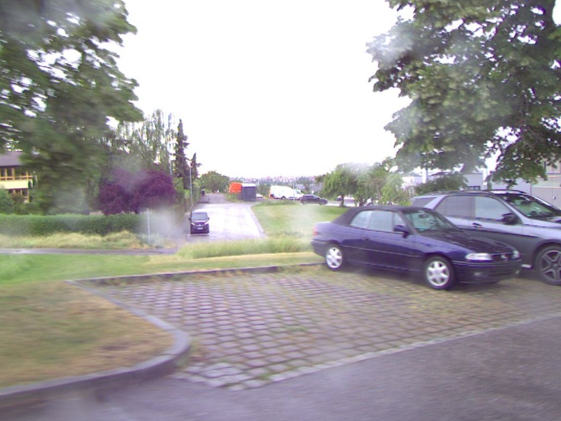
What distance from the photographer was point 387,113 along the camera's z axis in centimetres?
1465

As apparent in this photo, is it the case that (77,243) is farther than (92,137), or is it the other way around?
(77,243)

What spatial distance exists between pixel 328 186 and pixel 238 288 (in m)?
59.7

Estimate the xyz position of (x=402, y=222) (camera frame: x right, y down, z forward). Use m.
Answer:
(2.21, 0.21, 10.25)

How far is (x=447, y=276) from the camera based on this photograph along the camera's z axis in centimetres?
955

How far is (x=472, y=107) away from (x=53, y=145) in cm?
869

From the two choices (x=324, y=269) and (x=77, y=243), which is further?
(x=77, y=243)

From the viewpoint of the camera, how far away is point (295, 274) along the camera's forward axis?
10.5 metres

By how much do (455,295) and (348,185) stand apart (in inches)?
2322

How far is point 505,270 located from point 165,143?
48.4 metres

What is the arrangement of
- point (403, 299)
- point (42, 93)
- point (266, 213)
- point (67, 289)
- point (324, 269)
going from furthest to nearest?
point (266, 213)
point (324, 269)
point (403, 299)
point (67, 289)
point (42, 93)

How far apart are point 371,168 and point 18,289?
212ft

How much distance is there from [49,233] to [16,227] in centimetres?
289

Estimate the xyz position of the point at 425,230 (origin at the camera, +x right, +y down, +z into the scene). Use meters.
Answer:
(2.57, 0.35, 10.08)

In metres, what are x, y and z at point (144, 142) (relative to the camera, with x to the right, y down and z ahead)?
(-14.23, -6.81, 54.87)

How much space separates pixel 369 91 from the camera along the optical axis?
1372 centimetres

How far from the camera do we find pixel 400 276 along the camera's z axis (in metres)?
10.7

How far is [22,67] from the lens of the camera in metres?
6.15

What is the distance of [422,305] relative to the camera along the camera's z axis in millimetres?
7994

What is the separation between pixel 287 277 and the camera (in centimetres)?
1029

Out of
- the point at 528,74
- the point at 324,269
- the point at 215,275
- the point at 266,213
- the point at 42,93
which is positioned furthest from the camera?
the point at 266,213

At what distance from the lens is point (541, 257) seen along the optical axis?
35.7ft

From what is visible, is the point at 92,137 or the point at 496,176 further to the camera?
the point at 496,176
